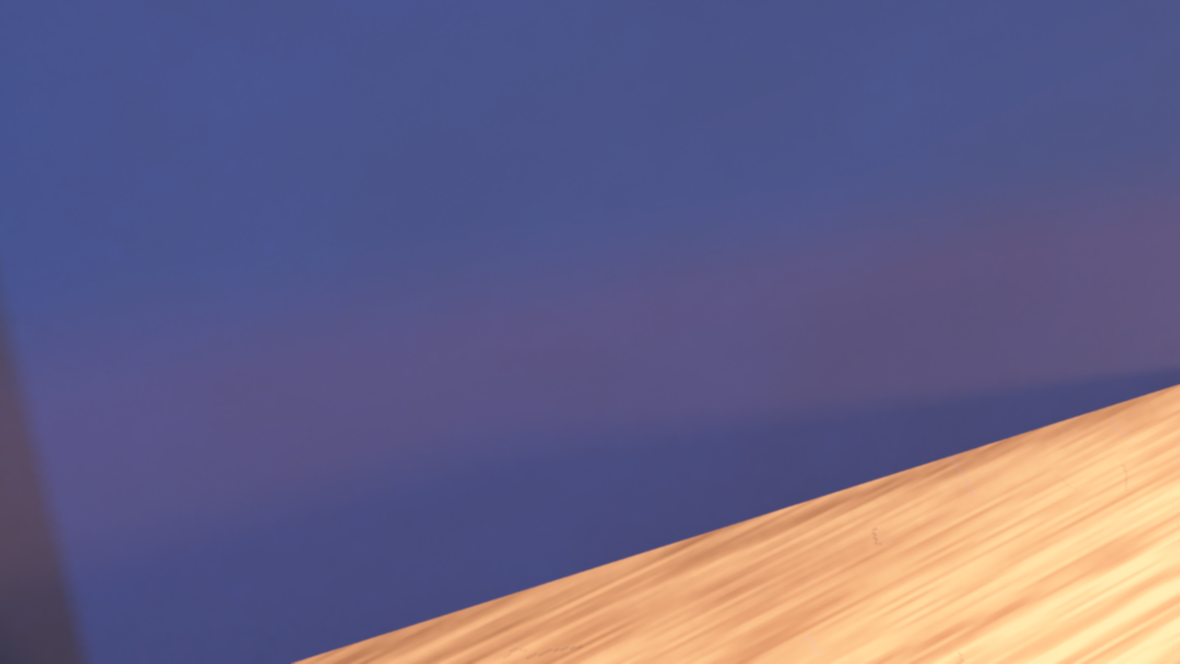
How far away from the viewer does pixel column 513, row 124 sit, in cm? Return JSON.
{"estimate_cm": 35.6}
From this vantage point, how far off is pixel column 182, row 481, in cm? Return JSON.
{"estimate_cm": 38.1}
Pixel column 536, row 62 — depth, in cm? Return JSON.
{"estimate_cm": 34.8}
Looking at this photo, what's the depth of pixel column 387, row 464, in cm? Return JSON.
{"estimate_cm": 40.2}
What distance is pixel column 810, row 162 from the camera at, in cm? Return JSON.
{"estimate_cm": 39.4}
What depth does the camera see pixel column 424, row 490 at, in cm? Return JSON.
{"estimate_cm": 41.2}
how far away is pixel column 364, row 67 from the camera in this shot
(Unit: cm) Return JSON.
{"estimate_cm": 33.4}
